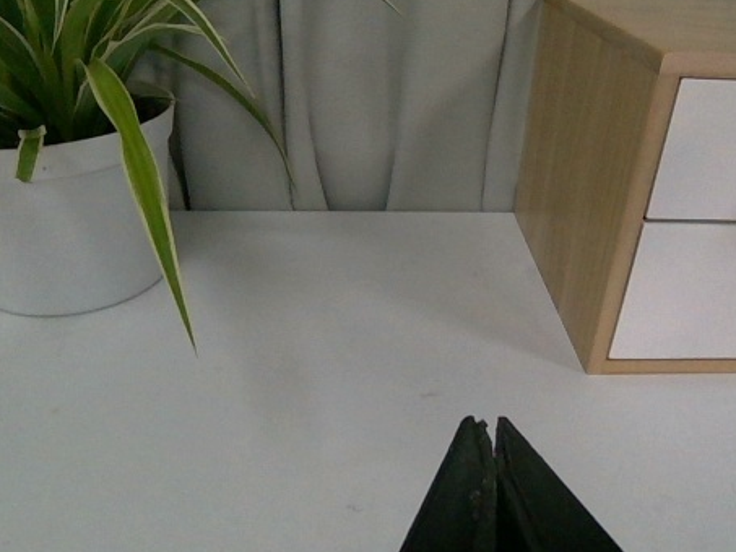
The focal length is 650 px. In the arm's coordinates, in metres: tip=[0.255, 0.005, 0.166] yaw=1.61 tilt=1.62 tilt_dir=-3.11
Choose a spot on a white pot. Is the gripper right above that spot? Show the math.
White pot: at (54, 242)
Spot straight below the gripper: below the image
Error right in the image ≈ -0.244 m
Error up in the image ≈ 0.325 m
Image right, in the arm's axes = (cos(yaw), sin(yaw)) = (cos(1.61), sin(1.61)) = (-0.039, 0.999)
Image up, in the arm's axes = (-sin(yaw), cos(yaw)) = (-0.999, -0.039)
Move = error right · image right + error up · image up = -0.244 · (-0.039, 0.999) + 0.325 · (-0.999, -0.039) = (-0.315, -0.256) m
New position = tip + move = (0.255, 0.005) + (-0.315, -0.256) = (-0.060, -0.251) m
Distance to move = √((-0.315)² + (-0.256)²) = 0.406 m
Lined up (within 0.02 m)? 0.406 ≥ 0.02, so no
